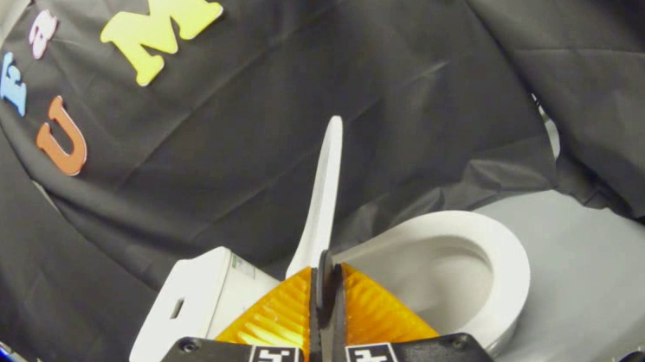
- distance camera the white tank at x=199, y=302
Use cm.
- 42.4 centimeters
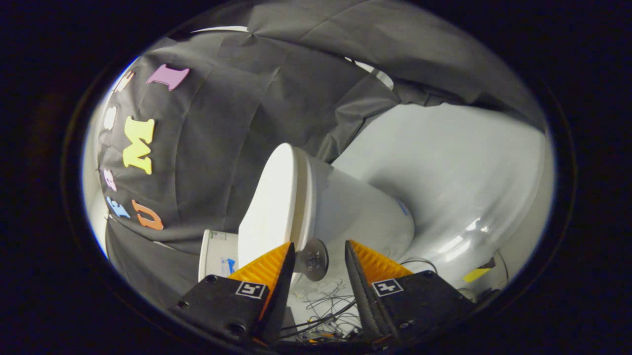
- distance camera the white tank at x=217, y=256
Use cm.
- 40.9 centimeters
